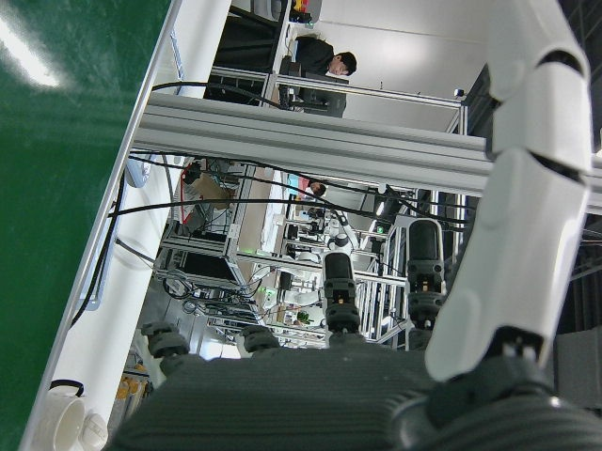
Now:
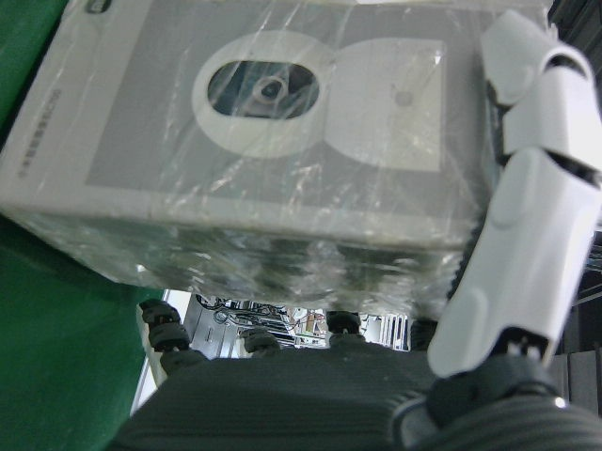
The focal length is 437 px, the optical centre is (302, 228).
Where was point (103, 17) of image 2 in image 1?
out of view
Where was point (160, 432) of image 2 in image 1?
on the gripper
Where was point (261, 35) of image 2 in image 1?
out of view
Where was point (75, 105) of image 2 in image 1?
out of view
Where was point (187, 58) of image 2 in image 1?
out of view
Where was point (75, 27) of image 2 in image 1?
out of view
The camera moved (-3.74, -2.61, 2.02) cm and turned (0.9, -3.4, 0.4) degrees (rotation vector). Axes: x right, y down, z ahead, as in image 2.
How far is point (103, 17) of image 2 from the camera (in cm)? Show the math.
Match in image 1: out of view, so can't triangulate
Depth by eye ≈ 16.3 cm
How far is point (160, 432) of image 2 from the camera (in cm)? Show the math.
Match in image 1: it moves with the camera, so can't triangulate
Depth by eye ≈ 8.5 cm
